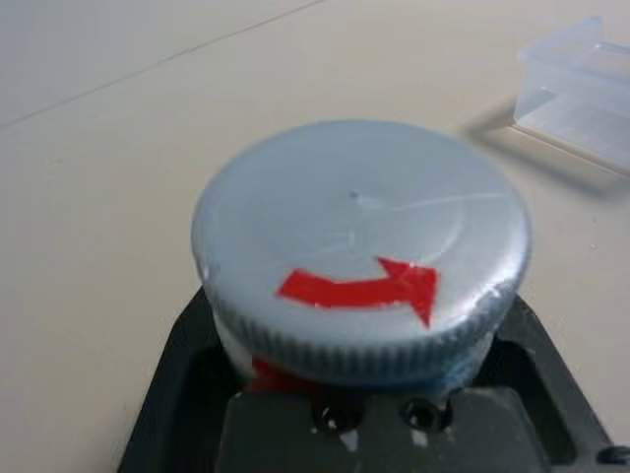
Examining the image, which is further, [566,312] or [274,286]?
[566,312]

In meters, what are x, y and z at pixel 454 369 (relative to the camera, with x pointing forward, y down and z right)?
(0.065, 0.022, 0.023)

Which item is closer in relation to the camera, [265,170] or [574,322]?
[265,170]

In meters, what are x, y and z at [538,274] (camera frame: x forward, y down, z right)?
(0.186, 0.017, 0.107)

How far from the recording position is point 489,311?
6.2cm

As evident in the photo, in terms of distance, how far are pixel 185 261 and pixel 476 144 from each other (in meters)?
0.203

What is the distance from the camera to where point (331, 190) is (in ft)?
0.251

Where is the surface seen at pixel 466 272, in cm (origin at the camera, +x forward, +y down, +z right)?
(6.5, 0.5, 2.5)

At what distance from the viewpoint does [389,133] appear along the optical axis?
0.292 ft

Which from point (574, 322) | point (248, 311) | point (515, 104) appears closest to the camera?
point (248, 311)

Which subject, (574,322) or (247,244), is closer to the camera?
(247,244)

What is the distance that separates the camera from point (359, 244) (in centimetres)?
6.7

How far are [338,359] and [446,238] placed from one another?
2.9 cm

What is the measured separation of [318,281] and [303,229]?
0.45 inches

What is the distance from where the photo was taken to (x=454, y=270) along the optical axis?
65 millimetres

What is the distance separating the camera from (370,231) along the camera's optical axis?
70mm

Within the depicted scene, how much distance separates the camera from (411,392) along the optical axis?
0.065 m

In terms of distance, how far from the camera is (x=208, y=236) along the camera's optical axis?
0.228 feet

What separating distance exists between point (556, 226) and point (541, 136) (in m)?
0.086

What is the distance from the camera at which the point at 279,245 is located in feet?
0.222

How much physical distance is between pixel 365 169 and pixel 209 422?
0.062 meters

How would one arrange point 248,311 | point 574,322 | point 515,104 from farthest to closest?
point 515,104 → point 574,322 → point 248,311
